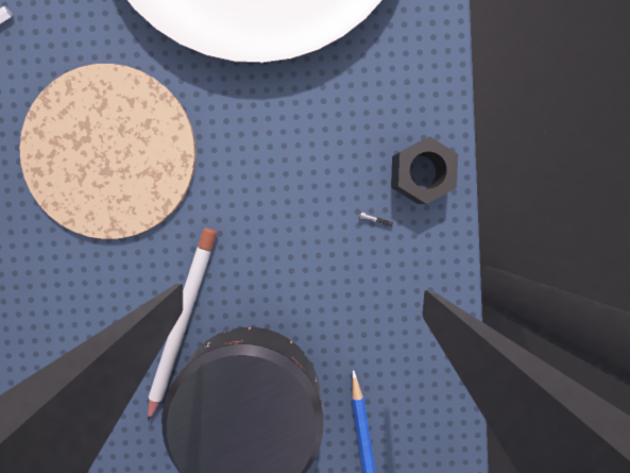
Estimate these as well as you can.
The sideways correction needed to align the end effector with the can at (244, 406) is 1.2 in to the left.
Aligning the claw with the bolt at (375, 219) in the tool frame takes 1.7 in to the right and 0.7 in up.
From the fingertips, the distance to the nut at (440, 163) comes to 4.7 in.
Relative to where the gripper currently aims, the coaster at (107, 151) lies 4.4 in to the left and 2.3 in up.
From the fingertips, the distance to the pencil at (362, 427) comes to 4.8 in.
